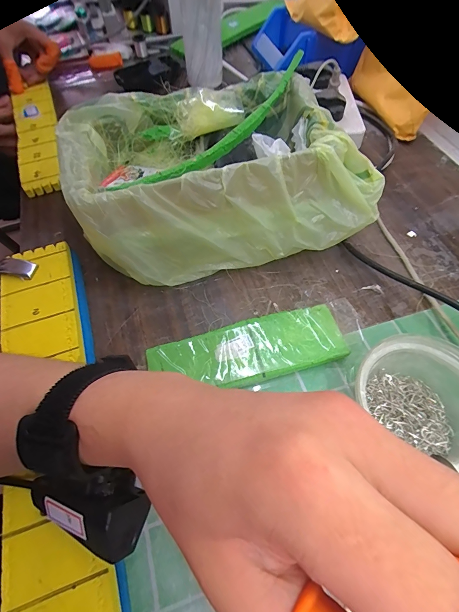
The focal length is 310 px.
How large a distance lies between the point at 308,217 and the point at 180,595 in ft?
1.041

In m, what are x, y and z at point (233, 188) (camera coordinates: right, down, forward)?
(0.004, -0.105, 0.275)

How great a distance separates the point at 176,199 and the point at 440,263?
0.298m

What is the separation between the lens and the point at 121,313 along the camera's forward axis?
0.313 m

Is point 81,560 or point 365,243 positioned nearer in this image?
point 81,560

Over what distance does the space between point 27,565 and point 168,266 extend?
0.246 meters

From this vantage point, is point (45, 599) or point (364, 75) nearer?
point (45, 599)

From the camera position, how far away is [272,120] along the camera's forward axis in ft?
1.149

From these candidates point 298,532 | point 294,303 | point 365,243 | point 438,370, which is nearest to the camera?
point 298,532

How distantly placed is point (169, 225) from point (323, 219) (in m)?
0.152

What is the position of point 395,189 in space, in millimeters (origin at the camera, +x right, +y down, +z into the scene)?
(219, -154, 405)

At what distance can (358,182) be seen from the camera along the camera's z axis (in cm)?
29.0

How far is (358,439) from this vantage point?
0.083 metres

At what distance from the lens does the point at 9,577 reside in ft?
0.634

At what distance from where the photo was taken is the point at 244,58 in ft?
1.995

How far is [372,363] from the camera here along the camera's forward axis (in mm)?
240

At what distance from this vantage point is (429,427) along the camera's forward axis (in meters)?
0.236

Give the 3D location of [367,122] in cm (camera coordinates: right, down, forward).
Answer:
(21.4, -28.2, 47.4)

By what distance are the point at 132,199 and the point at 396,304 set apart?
27.6 centimetres

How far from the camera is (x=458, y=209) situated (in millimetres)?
387

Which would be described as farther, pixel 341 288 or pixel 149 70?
pixel 149 70

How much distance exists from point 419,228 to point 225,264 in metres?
0.243

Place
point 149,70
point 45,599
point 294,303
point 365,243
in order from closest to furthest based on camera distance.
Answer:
1. point 45,599
2. point 294,303
3. point 365,243
4. point 149,70
